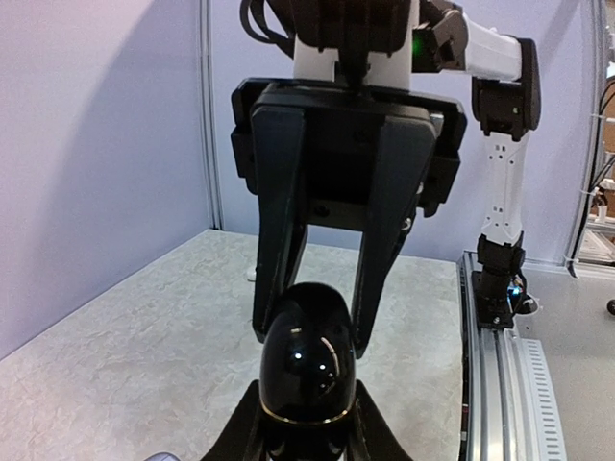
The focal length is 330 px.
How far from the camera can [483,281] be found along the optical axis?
54.0 centimetres

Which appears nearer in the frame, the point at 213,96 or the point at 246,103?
the point at 246,103

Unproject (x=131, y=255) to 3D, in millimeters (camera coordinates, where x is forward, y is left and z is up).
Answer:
(710, 417, -73)

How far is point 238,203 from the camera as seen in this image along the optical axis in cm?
97.7

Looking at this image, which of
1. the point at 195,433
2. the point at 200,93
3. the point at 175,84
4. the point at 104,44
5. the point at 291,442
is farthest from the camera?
the point at 200,93

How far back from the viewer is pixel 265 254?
0.100 meters

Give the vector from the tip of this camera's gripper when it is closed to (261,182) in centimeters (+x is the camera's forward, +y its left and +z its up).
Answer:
(1.4, 1.4, 6.7)

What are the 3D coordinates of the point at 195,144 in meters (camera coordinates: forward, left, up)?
(0.886, 0.313, 0.233)

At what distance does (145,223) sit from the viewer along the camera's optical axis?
747mm

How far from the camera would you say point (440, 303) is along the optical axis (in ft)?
1.883

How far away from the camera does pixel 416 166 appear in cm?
10.2

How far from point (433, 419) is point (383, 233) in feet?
1.183

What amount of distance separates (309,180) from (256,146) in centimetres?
4.4

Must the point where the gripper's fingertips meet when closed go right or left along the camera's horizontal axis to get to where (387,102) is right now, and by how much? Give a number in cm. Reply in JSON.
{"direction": "right", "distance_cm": 3.3}

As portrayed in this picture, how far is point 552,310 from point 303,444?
0.660m

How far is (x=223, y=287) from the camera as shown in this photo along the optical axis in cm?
65.0

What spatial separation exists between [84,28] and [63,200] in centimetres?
35.7

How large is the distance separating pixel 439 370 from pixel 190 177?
785 mm

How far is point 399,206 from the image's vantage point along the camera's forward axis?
0.100 metres

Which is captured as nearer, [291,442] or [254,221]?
[291,442]

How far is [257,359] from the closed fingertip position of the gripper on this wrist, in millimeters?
396

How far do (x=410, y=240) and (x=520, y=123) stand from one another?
0.481m

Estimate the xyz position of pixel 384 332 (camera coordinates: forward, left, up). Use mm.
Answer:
(504, -130, -174)

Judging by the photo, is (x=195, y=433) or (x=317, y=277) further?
(x=317, y=277)

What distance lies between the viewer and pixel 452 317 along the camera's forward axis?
528 millimetres

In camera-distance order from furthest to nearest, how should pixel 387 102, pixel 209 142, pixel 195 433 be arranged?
1. pixel 209 142
2. pixel 195 433
3. pixel 387 102

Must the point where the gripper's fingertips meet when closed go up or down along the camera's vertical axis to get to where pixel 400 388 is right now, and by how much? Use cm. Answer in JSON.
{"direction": "down", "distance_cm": 16.6}
